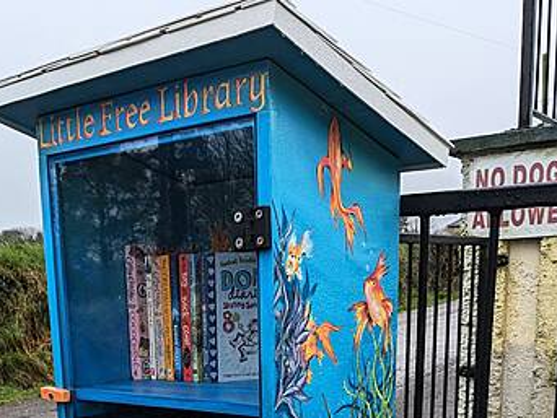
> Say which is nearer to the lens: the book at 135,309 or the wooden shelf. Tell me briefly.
It looks like the wooden shelf is nearer.
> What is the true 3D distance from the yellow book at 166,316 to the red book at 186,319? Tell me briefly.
I get 3.5 cm.
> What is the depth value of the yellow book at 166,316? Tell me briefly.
It's roughly 133.5 cm from the lens.
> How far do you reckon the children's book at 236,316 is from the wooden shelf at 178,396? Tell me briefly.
Roughly 16.8 cm.
